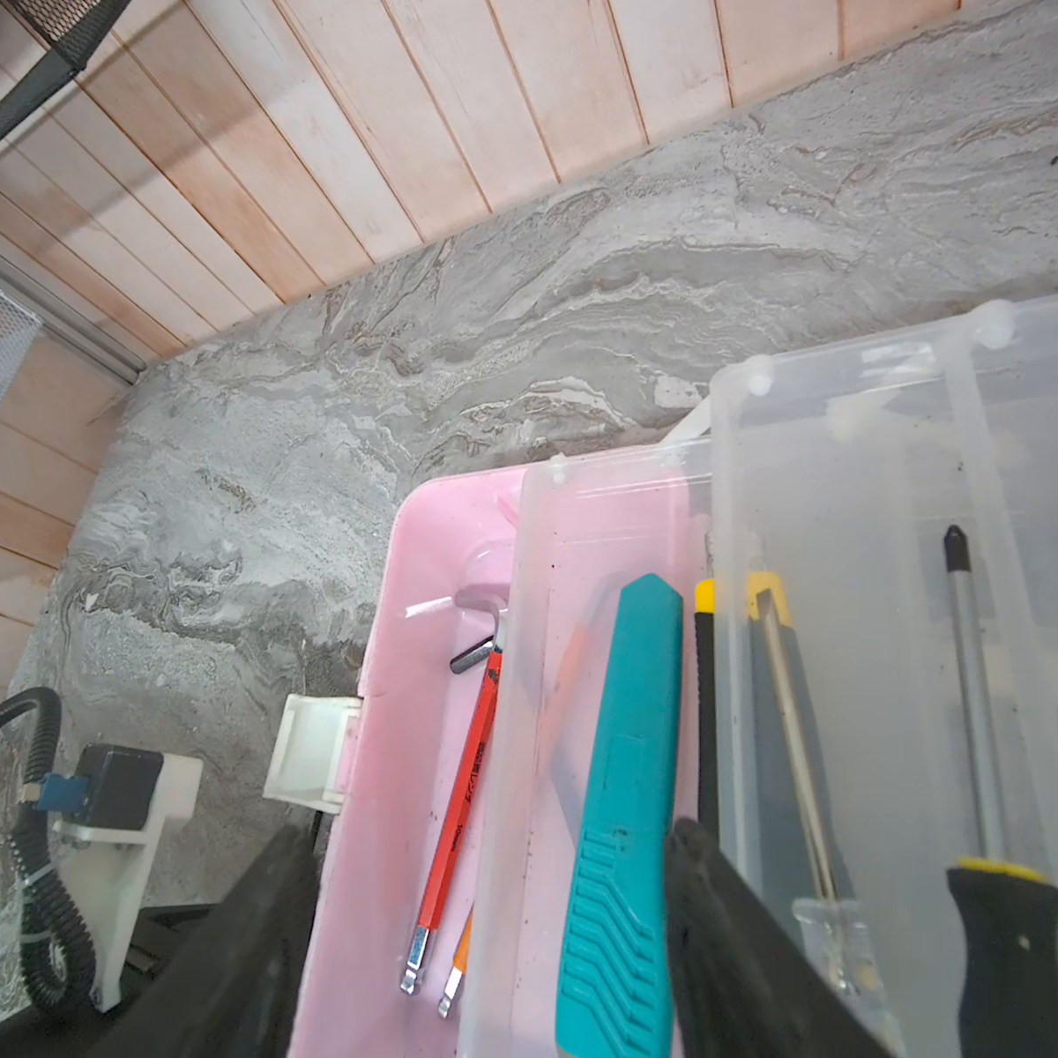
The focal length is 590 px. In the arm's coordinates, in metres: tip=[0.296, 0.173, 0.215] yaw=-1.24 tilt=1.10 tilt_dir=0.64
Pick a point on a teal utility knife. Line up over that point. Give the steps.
Teal utility knife: pixel (624, 825)
Where the gripper would land: (724, 882)
Offset right in the image ≈ -0.010 m
Offset up in the image ≈ 0.013 m
Image right, in the arm's axes = (cos(yaw), sin(yaw)) = (cos(-1.24), sin(-1.24)) = (0.325, -0.946)
Image up, in the arm's axes = (-sin(yaw), cos(yaw)) = (0.946, 0.325)
Move = offset right * image right + offset up * image up = -0.010 * (0.325, -0.946) + 0.013 * (0.946, 0.325) = (0.009, 0.014) m
Goal = tip + move = (0.296, 0.173) + (0.009, 0.014) = (0.305, 0.187) m
Distance to move = sqrt(0.009^2 + 0.014^2) = 0.017 m
Already lined up (within 0.02 m)? 0.017 < 0.02, so yes
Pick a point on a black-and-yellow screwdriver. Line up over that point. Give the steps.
Black-and-yellow screwdriver: pixel (972, 733)
Where the gripper would land: (724, 882)
Offset right in the image ≈ 0.082 m
Offset up in the image ≈ 0.024 m
Image right, in the arm's axes = (cos(yaw), sin(yaw)) = (cos(-1.24), sin(-1.24)) = (0.325, -0.946)
Image up, in the arm's axes = (-sin(yaw), cos(yaw)) = (0.946, 0.325)
Move = offset right * image right + offset up * image up = 0.082 * (0.325, -0.946) + 0.024 * (0.946, 0.325) = (0.049, -0.070) m
Goal = tip + move = (0.296, 0.173) + (0.049, -0.070) = (0.345, 0.103) m
Distance to move = sqrt(0.049^2 + (-0.070)^2) = 0.085 m
Already lined up (within 0.02 m)? 0.085 >= 0.02, so no
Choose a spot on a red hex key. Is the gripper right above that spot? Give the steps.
Red hex key: pixel (458, 787)
Where the gripper would land: (724, 882)
Offset right in the image ≈ -0.117 m
Offset up in the image ≈ 0.042 m
Image right, in the arm's axes = (cos(yaw), sin(yaw)) = (cos(-1.24), sin(-1.24)) = (0.325, -0.946)
Image up, in the arm's axes = (-sin(yaw), cos(yaw)) = (0.946, 0.325)
Move = offset right * image right + offset up * image up = -0.117 * (0.325, -0.946) + 0.042 * (0.946, 0.325) = (0.002, 0.124) m
Goal = tip + move = (0.296, 0.173) + (0.002, 0.124) = (0.298, 0.297) m
Distance to move = sqrt(0.002^2 + 0.124^2) = 0.124 m
Lined up (within 0.02 m)? 0.124 >= 0.02, so no
